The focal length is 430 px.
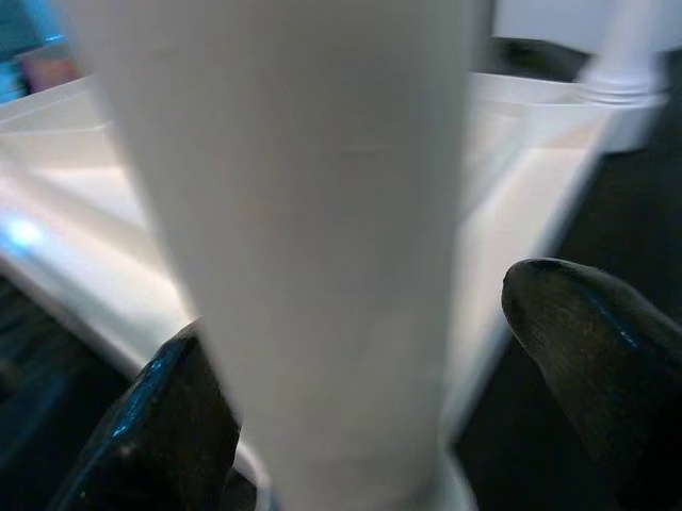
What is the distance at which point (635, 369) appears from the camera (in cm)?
6.3

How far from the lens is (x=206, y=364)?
0.243 feet

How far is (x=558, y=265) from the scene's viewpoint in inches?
3.48

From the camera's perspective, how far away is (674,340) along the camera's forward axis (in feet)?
0.206

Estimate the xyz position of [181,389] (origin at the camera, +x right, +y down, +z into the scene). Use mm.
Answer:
(-25, 22, 69)

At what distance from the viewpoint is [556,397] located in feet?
0.273

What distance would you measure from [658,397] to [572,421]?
0.023 m

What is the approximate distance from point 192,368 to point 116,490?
0.019 meters

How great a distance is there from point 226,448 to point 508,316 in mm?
68

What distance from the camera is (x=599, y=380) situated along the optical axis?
69 millimetres

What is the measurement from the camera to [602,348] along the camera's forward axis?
69 mm

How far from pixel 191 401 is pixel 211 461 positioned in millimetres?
13

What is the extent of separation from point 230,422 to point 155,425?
17 mm

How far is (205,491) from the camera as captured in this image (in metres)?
0.073

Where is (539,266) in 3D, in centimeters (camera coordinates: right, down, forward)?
(4.2, 0.4, 9.2)

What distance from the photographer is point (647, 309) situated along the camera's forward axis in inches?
2.83

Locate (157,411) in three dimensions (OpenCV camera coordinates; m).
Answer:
(-0.028, 0.024, 0.064)

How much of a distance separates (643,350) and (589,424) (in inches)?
0.68
